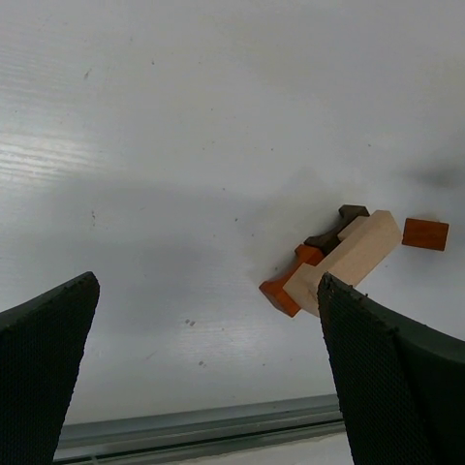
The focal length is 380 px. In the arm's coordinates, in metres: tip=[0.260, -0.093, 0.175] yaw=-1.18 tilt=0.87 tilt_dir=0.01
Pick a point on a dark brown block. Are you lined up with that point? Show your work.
Dark brown block: at (421, 232)
Where the gripper would land, going straight down: (130, 238)
Error right in the image ≈ 0.305 m
Error up in the image ≈ -0.002 m
Image right, in the arm's axes = (cos(yaw), sin(yaw)) = (cos(-1.18), sin(-1.18)) = (0.381, -0.925)
Image up, in the arm's axes = (-sin(yaw), cos(yaw)) = (0.925, 0.381)
Move = error right × image right + error up × image up = 0.305 × (0.381, -0.925) + (-0.002) × (0.925, 0.381) = (0.114, -0.283) m
Goal = tip + move = (0.260, -0.093) + (0.114, -0.283) = (0.374, -0.376) m
Length of the move = √(0.114² + (-0.283)²) = 0.305 m
Lined up (within 0.02 m)? 0.305 ≥ 0.02, so no
